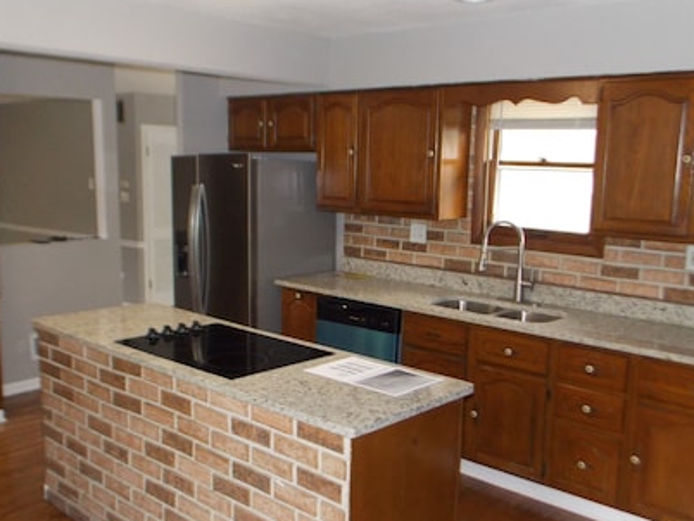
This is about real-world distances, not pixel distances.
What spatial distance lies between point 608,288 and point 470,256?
0.85 meters

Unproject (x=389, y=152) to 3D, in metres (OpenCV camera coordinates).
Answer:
(0.25, -0.62, 4.23)

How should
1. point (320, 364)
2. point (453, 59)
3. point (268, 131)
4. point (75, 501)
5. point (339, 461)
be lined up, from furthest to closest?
point (268, 131)
point (453, 59)
point (75, 501)
point (320, 364)
point (339, 461)

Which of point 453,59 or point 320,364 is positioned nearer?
point 320,364

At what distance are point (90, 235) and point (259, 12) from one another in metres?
2.71

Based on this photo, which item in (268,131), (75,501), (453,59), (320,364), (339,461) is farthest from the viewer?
(268,131)

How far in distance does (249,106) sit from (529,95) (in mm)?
2107

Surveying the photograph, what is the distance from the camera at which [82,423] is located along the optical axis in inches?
124

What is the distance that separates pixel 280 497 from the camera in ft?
7.49

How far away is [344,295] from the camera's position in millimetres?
4149

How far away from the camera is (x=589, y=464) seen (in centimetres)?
325

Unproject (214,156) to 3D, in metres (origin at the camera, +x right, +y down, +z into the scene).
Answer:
(-0.84, -0.66, 4.67)

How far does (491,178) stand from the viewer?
4096 millimetres

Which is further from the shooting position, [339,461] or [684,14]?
[684,14]

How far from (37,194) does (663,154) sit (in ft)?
17.0

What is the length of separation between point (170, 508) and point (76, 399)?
74 cm

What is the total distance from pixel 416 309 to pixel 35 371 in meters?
2.92

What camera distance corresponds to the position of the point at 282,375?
2.54 metres

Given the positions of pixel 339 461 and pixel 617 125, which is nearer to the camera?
pixel 339 461

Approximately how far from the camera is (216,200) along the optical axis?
4672 mm

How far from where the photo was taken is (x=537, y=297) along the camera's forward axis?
3.95 meters

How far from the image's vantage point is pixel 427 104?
4.04 m

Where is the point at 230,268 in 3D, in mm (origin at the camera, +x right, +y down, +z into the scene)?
(-739, 53, 4624)
